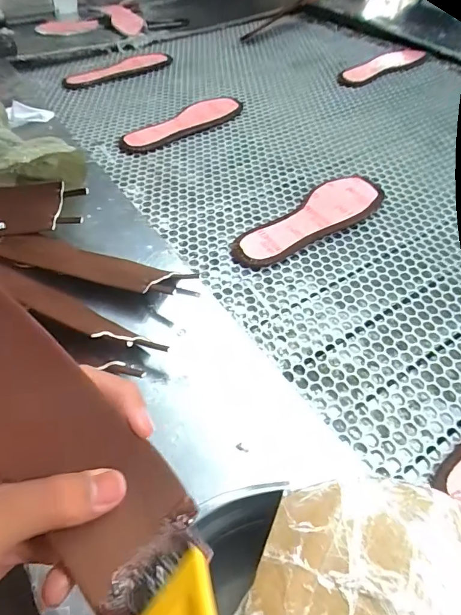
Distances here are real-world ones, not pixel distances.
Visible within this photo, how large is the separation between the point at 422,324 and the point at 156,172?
0.450 metres

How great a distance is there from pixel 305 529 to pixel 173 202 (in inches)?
18.88

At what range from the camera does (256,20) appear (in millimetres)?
1177

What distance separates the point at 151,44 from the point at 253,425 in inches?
42.09

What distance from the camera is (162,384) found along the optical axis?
0.381 m

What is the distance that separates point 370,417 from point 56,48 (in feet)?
3.671

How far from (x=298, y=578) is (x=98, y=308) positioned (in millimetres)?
308

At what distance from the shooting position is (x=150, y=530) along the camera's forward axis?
197 millimetres

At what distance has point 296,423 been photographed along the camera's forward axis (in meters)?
0.372

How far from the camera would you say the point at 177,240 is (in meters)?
0.540

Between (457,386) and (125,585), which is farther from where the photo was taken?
(457,386)

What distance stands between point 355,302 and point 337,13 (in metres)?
1.097

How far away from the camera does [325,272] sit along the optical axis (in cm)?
50.8

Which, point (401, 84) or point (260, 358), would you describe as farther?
point (401, 84)

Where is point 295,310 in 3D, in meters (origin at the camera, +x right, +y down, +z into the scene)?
(0.074, 0.004, 0.469)

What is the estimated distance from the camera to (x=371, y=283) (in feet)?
1.632

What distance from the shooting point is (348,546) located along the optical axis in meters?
0.231

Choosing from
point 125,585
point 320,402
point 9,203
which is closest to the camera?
point 125,585

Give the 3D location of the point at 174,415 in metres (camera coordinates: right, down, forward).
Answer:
(-0.049, 0.094, 0.360)

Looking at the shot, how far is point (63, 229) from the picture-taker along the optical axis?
0.495m

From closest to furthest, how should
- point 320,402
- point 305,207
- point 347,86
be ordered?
point 320,402 < point 305,207 < point 347,86

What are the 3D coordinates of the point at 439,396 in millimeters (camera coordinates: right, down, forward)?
(202, 86, 399)

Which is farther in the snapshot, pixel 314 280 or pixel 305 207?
pixel 305 207
